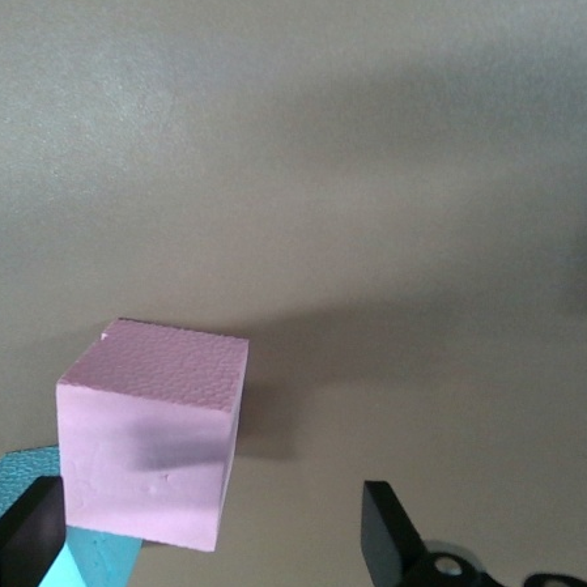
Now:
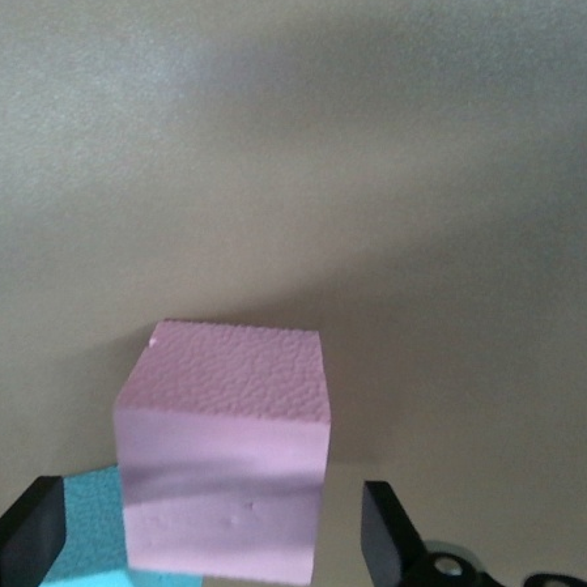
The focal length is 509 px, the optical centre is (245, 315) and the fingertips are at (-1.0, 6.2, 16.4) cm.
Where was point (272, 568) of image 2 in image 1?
[183, 532]
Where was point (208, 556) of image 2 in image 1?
[129, 518]
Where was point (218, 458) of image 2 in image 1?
[141, 434]
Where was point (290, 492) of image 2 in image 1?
[198, 467]
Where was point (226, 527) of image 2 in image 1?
[145, 494]
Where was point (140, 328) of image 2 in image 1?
[97, 324]
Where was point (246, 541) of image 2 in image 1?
[161, 507]
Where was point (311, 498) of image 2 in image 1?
[215, 474]
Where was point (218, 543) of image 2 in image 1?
[138, 507]
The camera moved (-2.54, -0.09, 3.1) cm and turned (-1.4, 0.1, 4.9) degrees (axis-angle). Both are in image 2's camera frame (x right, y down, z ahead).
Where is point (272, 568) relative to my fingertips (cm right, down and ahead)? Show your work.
In image 1: (183, 532)
Lens distortion: small
Without the rotation = (183, 532) rotated by (1.4, -0.1, -4.9) degrees = (201, 522)
Disparity in x = 201 − 272 = -71 px
Pixels from centre = 201 − 245 = -44 px
Depth = (focal length × move right − pixels from centre × move ahead) / disparity = (509 × (-2.54) − (-44) × 3.1) / (-71) = (-1292.86 − (-136.4)) / (-71) = -1156.46 / (-71) = 16.3 cm
Right of the camera = (x − centre x) × depth / focal length = (272 − 245) × 16.3 / 509 = 0.9 cm
Down from the camera = (y − centre y) × depth / focal length = (568 − 315) × 16.3 / 509 = 8.1 cm
Offset = (right, down, depth) − fingertips = (0.9, 8.1, 16.3) − (-1.0, 6.2, 16.4) = (1.9, 1.9, -0.1) cm
Between the fingers? no
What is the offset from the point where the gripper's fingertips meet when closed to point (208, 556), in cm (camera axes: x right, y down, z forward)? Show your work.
In image 1: (129, 518)
Lens distortion: small
Without the rotation = (129, 518) rotated by (1.4, -0.1, -4.9) degrees = (146, 513)
Disparity in x = 146 − 208 = -62 px
Pixels from centre = 146 − 245 = -99 px
Depth = (focal length × move right − pixels from centre × move ahead) / disparity = (509 × (-2.54) − (-99) × 3.1) / (-62) = (-1292.86 − (-306.9)) / (-62) = -985.96 / (-62) = 15.9 cm
Right of the camera = (x − centre x) × depth / focal length = (208 − 245) × 15.9 / 509 = -1.2 cm
Down from the camera = (y − centre y) × depth / focal length = (556 − 315) × 15.9 / 509 = 7.5 cm
Offset = (right, down, depth) − fingertips = (-1.2, 7.5, 15.9) − (-1.0, 6.2, 16.4) = (-0.2, 1.3, -0.5) cm
Between the fingers? maybe
